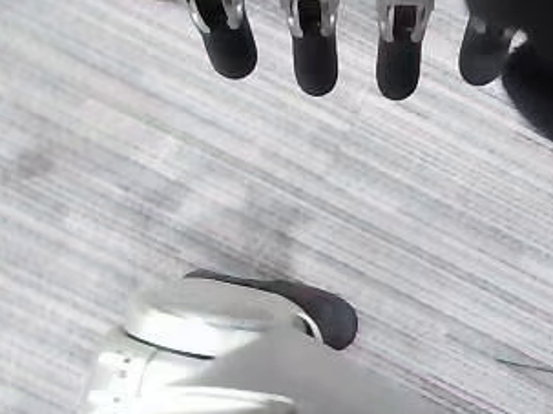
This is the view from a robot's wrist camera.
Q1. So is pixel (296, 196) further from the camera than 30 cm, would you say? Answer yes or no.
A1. yes

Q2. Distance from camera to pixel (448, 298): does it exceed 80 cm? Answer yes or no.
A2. no

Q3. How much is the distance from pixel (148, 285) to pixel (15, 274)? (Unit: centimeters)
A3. roughly 13.2 cm

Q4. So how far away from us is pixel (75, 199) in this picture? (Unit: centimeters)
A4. roughly 64.1 cm

